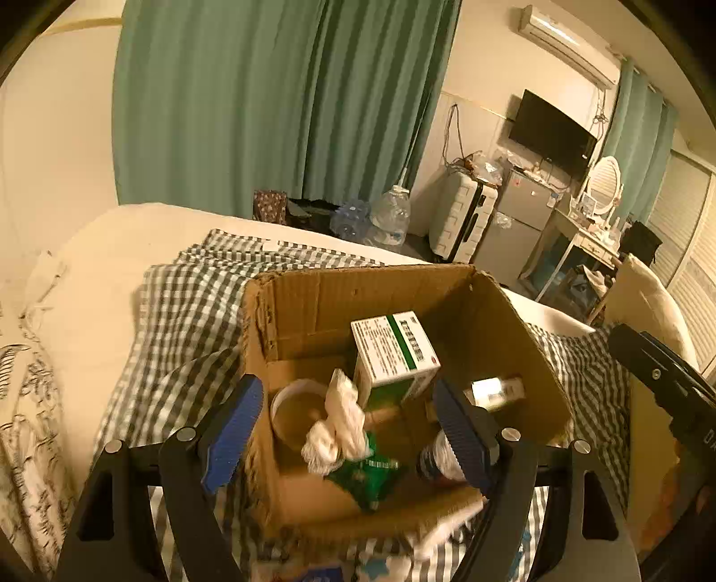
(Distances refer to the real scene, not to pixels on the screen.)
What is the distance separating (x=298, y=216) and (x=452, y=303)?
1647mm

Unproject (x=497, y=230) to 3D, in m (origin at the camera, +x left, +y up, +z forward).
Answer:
(-0.962, 0.491, 1.536)

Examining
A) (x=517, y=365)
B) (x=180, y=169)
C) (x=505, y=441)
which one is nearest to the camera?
(x=505, y=441)

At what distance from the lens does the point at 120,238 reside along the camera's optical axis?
439 mm

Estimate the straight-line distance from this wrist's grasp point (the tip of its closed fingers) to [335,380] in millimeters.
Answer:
137

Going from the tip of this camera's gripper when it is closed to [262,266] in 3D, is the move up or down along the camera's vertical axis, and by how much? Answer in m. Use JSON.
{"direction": "up", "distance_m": 0.103}

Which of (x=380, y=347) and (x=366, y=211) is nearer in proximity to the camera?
(x=380, y=347)

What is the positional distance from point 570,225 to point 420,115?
4.320ft

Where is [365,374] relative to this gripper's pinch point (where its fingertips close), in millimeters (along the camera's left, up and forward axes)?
(-18, -31, 134)

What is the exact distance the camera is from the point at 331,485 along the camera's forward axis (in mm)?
245

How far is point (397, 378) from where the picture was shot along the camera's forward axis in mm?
258

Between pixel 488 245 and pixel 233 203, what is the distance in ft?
5.11

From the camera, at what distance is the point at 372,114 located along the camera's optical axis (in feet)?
5.32

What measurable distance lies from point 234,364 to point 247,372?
13.9 cm

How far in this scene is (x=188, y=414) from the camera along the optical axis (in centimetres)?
22.6

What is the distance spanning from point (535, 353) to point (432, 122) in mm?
1914

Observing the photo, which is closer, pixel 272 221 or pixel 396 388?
pixel 396 388

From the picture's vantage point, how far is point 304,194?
2.09 m

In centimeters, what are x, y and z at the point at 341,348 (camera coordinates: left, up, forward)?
(0.8, -5.3, 34.8)

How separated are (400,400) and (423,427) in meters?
0.05

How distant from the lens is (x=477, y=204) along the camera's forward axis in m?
1.47

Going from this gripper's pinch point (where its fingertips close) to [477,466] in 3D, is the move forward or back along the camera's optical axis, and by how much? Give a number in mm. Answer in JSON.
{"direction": "back", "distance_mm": 61}

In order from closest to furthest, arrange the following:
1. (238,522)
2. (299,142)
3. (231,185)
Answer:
(238,522)
(231,185)
(299,142)

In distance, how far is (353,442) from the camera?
22.7 cm

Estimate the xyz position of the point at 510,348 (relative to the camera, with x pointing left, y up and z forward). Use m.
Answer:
(-0.182, -0.047, 0.267)

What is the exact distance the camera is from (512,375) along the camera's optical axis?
26.1 cm

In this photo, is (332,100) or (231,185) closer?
(231,185)
